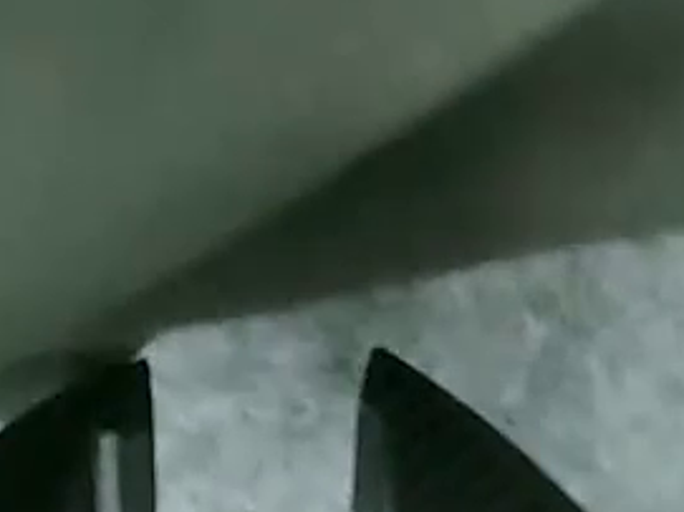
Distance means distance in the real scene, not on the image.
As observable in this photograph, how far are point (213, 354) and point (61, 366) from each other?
0.057 feet

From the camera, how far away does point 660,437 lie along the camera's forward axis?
5.61 inches

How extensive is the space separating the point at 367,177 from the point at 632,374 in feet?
0.136

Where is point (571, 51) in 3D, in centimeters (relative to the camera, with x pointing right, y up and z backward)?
(2.3, 2.0, -11.6)

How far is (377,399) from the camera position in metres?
0.126

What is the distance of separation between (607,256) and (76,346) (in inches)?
2.34

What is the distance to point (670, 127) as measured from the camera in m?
0.122

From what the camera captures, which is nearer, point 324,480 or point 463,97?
point 463,97

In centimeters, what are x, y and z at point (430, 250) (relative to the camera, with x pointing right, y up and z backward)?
(1.0, 0.1, -12.6)

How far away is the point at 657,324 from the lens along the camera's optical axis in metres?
0.135

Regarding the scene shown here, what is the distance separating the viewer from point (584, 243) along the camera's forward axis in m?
0.128

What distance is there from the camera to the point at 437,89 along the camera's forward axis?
11.3 centimetres

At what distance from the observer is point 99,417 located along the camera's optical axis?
118mm

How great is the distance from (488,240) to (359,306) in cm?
1.6

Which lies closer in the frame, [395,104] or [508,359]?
[395,104]

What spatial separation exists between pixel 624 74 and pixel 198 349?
5.4 cm

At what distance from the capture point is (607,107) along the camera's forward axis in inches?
4.73

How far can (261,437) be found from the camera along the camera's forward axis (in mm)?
135

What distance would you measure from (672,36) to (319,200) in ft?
0.127

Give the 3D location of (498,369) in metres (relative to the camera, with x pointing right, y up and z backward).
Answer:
(0.018, -0.013, -0.135)
